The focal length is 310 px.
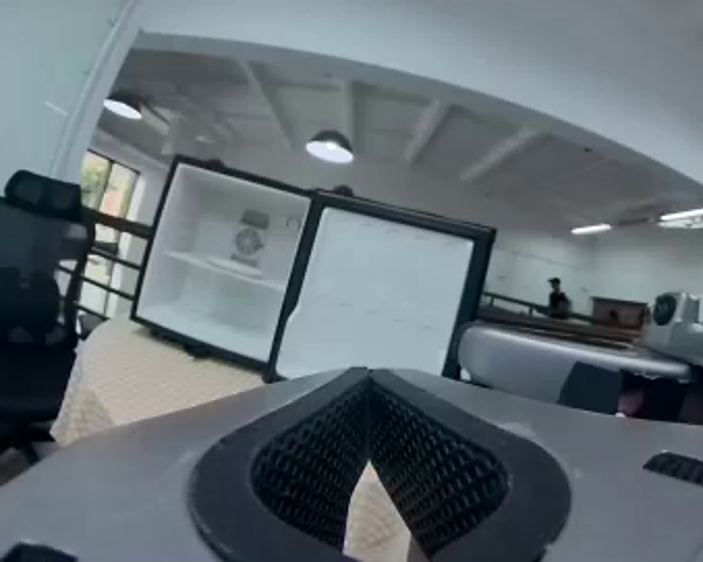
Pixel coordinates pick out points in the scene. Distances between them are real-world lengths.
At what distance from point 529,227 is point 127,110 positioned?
5.57 meters

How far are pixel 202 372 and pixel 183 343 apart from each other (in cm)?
12.3

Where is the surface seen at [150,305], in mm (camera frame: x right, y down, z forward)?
(-544, 85, 786)

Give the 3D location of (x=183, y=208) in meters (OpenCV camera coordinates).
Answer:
(-0.472, -0.189, 0.801)

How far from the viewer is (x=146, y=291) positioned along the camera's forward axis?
748 millimetres

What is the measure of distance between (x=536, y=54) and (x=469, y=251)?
1.74 meters

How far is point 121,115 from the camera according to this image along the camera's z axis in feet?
10.17

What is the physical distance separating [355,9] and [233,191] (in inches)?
57.26

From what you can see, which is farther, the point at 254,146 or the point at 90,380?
the point at 254,146

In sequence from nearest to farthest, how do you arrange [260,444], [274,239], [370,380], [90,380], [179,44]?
1. [260,444]
2. [370,380]
3. [90,380]
4. [274,239]
5. [179,44]

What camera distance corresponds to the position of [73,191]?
1.09 m

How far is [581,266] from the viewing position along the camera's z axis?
12.987 feet

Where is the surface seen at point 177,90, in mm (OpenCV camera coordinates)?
(-2277, -2345, 3228)

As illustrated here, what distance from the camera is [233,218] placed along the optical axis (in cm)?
93.3

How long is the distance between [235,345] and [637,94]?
105.73 inches

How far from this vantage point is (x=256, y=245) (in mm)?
942

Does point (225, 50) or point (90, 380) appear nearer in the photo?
point (90, 380)

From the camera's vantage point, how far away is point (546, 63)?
4.607ft

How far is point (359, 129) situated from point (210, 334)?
11.692 feet

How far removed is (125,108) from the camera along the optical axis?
9.905ft

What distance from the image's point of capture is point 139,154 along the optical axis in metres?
3.76

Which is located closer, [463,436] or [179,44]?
[463,436]

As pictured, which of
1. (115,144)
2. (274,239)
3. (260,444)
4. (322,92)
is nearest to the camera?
(260,444)
